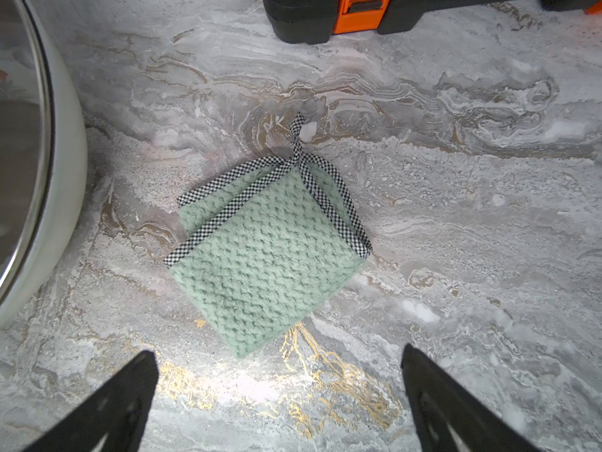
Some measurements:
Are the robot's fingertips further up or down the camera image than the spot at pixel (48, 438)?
In the camera image, the robot's fingertips appear further up.
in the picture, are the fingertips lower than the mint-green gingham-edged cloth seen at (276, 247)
Yes.
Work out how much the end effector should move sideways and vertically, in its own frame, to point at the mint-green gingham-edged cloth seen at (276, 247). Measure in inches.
Shift 0.3 inches left and 0.9 inches down.
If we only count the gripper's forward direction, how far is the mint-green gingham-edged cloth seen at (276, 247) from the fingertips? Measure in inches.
About 4.6 inches along the axis.
